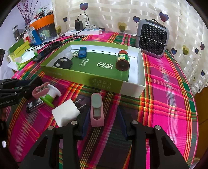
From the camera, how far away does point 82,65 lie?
0.640 feet

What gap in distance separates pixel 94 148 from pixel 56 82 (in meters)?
0.15

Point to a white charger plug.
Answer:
[66,112]

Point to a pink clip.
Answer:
(97, 110)

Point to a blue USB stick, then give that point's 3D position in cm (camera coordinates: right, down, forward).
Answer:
[82,52], at (-6.0, -10.2, 21.2)

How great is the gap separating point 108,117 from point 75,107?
2.06 inches

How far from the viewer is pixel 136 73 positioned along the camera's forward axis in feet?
0.58

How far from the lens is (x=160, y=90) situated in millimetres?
147

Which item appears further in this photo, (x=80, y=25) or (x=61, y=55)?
(x=80, y=25)

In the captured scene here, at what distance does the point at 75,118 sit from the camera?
0.10 metres

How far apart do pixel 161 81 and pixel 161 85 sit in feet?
0.06

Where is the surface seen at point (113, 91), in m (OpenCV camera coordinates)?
(0.017, 0.007, 0.142)

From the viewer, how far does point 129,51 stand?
211 mm

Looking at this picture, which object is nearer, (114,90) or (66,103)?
(66,103)

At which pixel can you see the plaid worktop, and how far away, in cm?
(169, 91), 14.5 cm

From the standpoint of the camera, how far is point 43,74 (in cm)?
18.0

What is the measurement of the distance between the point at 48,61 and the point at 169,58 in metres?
0.47

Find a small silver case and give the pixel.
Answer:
(34, 104)

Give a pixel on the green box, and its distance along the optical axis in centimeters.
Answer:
(83, 76), 13.5 centimeters

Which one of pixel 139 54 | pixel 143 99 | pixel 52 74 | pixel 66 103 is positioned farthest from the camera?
pixel 139 54

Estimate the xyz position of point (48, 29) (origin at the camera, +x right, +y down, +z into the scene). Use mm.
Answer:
(-397, -422, 362)

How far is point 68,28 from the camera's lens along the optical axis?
477 millimetres

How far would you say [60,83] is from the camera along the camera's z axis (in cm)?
16.0
